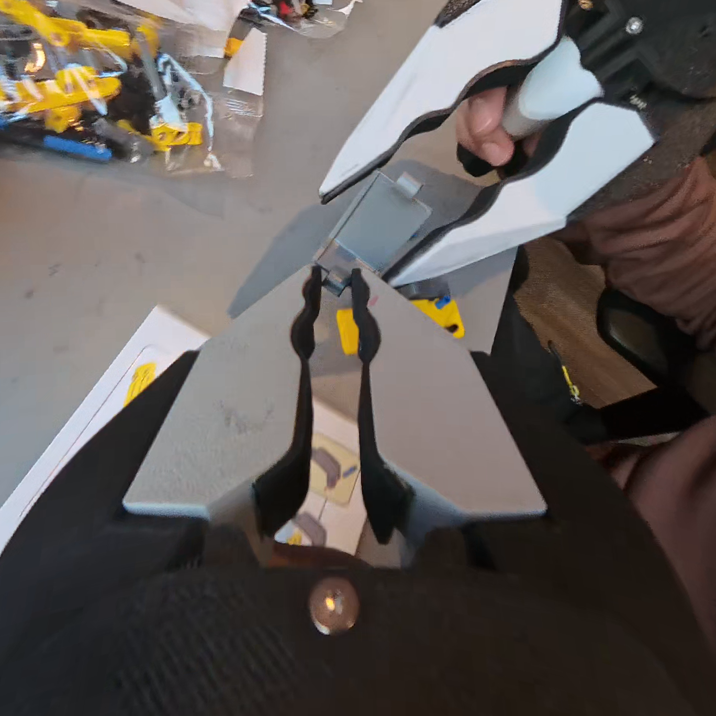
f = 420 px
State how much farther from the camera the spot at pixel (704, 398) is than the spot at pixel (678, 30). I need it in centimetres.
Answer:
25.0
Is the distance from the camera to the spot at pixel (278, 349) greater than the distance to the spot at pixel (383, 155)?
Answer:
no
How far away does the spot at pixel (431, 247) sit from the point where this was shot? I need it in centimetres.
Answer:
13.9
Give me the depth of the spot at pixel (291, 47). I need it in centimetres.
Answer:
25.4
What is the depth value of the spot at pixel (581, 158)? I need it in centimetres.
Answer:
13.8
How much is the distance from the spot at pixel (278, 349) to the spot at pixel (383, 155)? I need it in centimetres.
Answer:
7.8
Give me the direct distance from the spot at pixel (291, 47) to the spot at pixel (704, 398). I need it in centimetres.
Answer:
43.2
